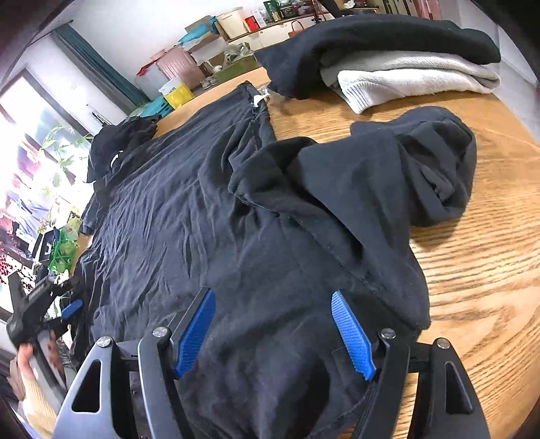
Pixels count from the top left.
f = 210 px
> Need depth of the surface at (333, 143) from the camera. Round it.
12 centimetres.
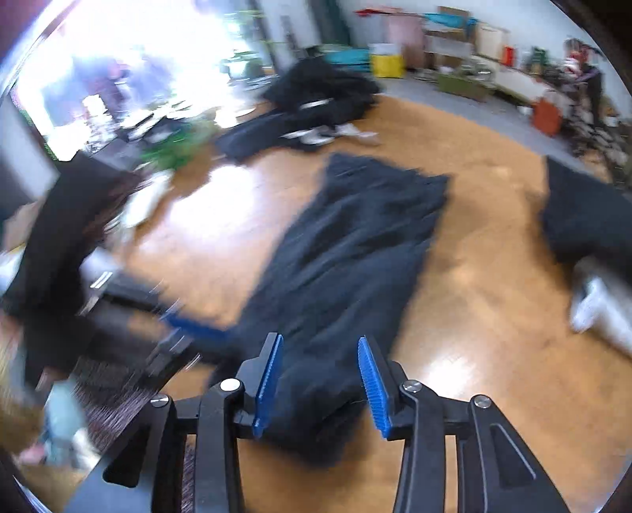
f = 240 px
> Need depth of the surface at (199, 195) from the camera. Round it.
37 centimetres.
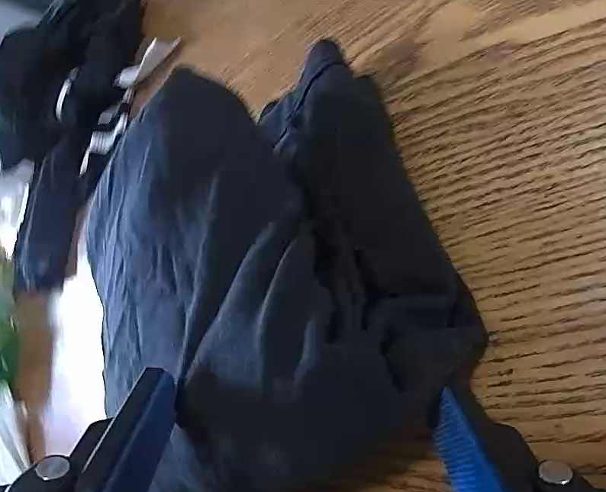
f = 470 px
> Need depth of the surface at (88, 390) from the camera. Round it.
34 centimetres.
